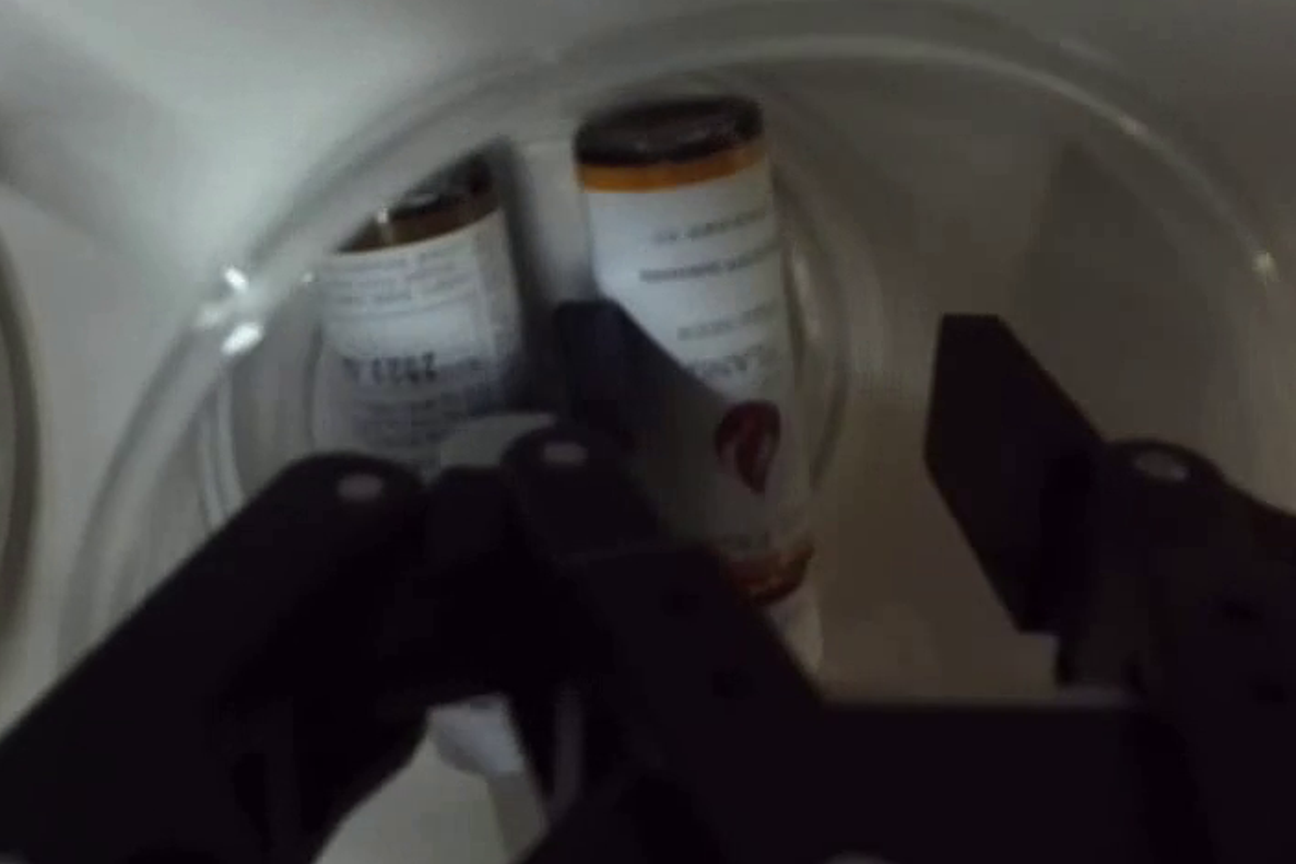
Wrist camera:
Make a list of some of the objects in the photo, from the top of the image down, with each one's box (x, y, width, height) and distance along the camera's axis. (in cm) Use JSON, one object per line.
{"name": "small labeled vial", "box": [573, 96, 240, 536], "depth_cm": 16.1}
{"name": "small labeled vial", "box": [315, 157, 212, 315], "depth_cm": 16.2}

